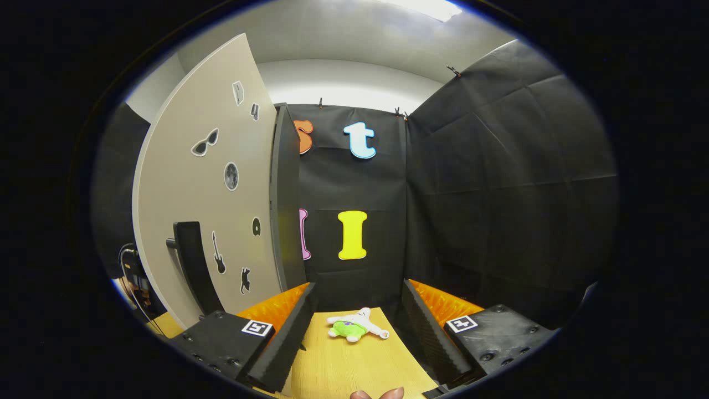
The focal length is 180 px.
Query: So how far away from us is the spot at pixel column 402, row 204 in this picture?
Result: 105.8 cm
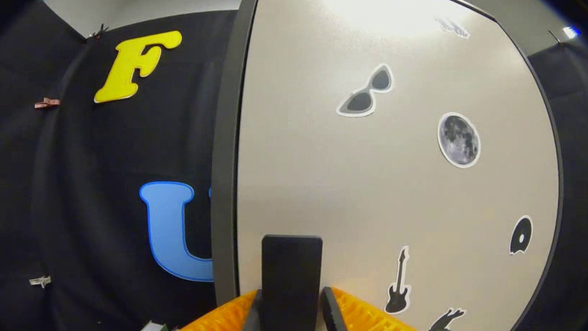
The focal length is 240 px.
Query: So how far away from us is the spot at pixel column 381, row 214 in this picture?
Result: 14.2 cm
